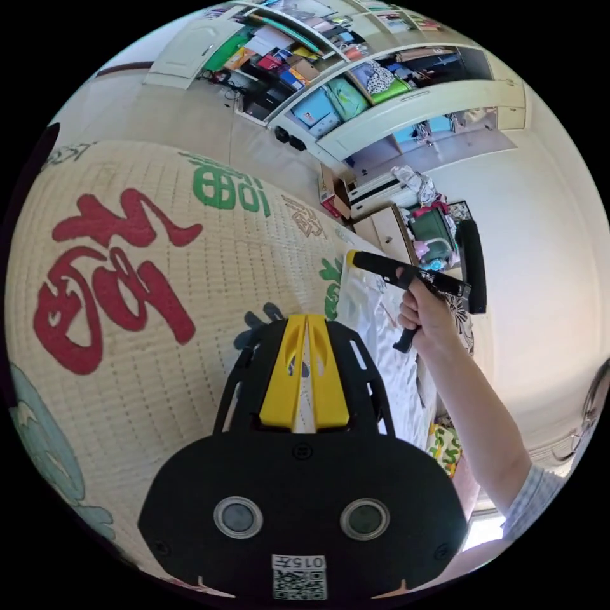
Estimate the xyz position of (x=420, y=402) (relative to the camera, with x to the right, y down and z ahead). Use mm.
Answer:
(560, 456, 710)

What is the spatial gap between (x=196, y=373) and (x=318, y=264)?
8.46 inches

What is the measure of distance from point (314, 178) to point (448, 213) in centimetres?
137.8

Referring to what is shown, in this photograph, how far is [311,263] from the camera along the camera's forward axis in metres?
0.250

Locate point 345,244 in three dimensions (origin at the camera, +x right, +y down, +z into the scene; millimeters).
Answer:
(81, -144, 369)

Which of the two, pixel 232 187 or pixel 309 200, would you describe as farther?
pixel 309 200

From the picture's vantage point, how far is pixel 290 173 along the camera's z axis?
121.8 cm

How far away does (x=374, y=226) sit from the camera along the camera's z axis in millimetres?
1443

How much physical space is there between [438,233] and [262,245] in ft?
5.798

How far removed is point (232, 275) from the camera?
150 mm

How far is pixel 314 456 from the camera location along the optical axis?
0.044 m

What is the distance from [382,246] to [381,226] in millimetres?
187

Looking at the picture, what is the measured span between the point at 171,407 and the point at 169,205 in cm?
15.8

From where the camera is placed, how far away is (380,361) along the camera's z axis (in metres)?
0.364

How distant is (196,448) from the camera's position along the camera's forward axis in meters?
0.042

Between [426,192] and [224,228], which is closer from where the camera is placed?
[224,228]

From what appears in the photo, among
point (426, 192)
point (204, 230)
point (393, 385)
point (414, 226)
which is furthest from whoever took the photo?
point (414, 226)

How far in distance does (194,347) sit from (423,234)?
1873mm

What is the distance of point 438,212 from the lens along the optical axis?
124.5 cm

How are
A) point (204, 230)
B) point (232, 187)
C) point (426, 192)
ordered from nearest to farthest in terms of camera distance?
point (204, 230) → point (232, 187) → point (426, 192)

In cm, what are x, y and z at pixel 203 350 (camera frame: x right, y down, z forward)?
(-7.7, 2.9, 11.6)

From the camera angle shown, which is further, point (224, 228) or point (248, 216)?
point (248, 216)

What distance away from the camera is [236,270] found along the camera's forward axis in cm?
15.3
